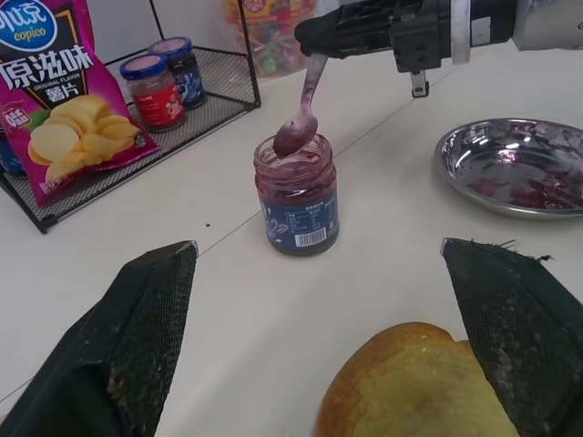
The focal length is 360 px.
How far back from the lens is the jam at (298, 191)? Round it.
24 cm.
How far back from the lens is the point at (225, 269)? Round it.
28 cm.
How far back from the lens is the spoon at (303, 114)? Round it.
24 cm.
